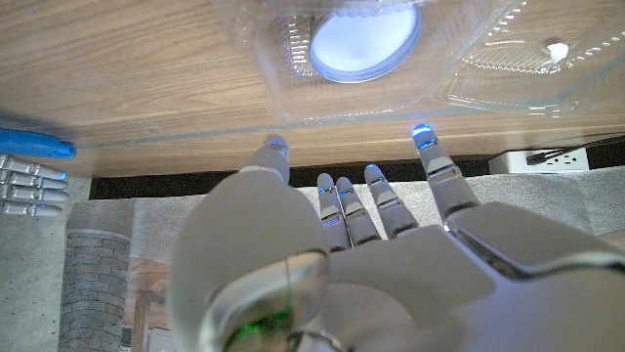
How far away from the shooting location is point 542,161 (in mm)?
433

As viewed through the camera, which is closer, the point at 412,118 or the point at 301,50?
the point at 301,50

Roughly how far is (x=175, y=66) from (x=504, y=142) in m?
0.548

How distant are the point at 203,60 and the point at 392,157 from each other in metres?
0.429

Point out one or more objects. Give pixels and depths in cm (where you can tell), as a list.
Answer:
- blue strip (33,148)
- lid (364,43): 18.9 cm
- container (256,39): 19.0 cm

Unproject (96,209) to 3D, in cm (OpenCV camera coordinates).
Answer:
(-67.5, 6.5, 67.2)

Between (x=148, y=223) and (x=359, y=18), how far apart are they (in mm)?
736

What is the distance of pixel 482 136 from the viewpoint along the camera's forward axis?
1.281ft

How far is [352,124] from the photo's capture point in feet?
1.150

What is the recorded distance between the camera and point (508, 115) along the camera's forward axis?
0.319 metres

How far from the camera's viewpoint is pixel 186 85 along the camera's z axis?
0.834 feet

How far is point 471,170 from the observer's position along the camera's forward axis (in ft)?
1.725

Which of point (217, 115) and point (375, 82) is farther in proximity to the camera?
point (217, 115)

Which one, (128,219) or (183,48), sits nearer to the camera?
(183,48)

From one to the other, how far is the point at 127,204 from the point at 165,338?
0.376 meters

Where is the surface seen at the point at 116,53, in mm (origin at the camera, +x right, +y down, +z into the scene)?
(-187, -117, 206)

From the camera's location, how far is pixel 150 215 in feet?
2.101

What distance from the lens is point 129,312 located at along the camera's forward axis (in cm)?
61.2
